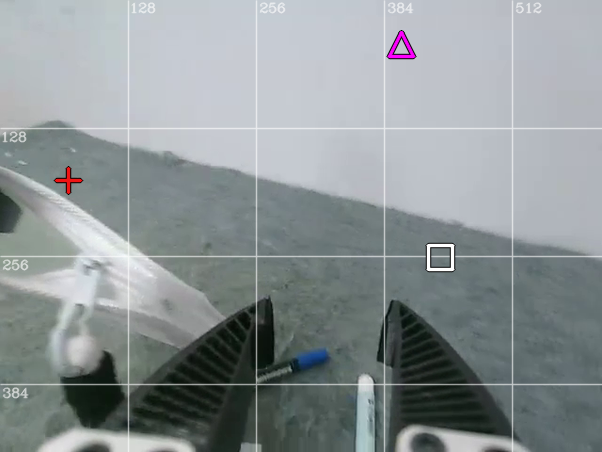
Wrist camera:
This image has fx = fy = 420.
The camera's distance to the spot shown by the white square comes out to 19 inches.
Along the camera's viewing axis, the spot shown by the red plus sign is 24 inches out.
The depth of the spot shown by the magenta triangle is 18 inches.
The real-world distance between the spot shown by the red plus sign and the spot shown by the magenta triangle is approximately 19 inches.
